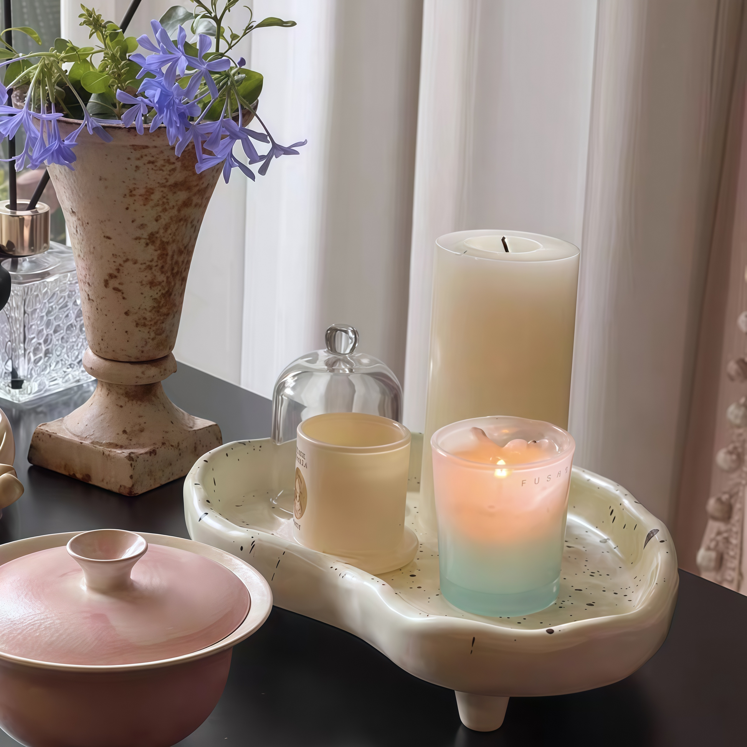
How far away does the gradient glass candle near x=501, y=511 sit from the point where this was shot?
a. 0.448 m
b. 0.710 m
b
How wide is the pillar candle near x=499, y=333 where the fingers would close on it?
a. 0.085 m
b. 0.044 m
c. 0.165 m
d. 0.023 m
a
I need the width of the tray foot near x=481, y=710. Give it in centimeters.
2.5 cm
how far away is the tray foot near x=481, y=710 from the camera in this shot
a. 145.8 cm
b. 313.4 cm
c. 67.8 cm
c
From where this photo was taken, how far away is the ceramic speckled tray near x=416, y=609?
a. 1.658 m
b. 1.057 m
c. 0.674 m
c
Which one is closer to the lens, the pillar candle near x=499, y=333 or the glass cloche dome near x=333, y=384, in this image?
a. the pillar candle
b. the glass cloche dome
a
